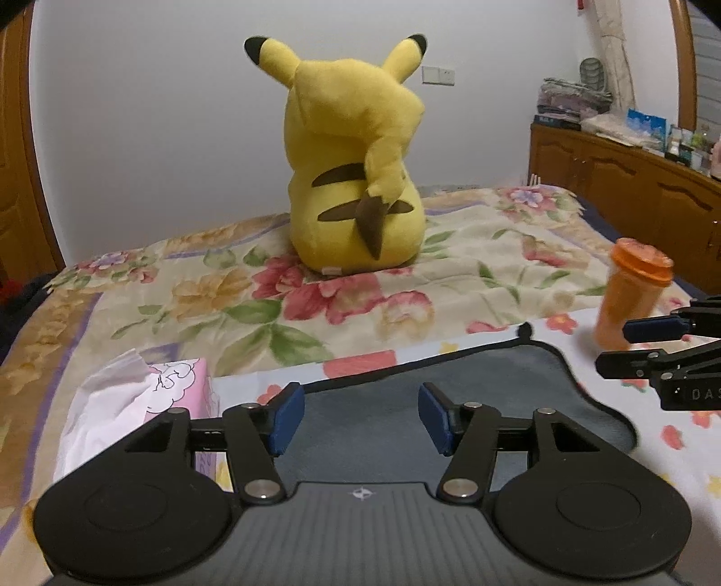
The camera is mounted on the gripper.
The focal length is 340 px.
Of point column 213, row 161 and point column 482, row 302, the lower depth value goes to point column 482, row 302.
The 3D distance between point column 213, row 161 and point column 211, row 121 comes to 0.18 m.
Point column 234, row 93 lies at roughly 1.11 m from the camera.
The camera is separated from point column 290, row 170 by 1.37 m.
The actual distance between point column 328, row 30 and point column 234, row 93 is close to 0.49 m.
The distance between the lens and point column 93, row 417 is 0.18 m.
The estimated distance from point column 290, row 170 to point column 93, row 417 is 1.39 m.
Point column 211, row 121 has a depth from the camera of 1.15 m.
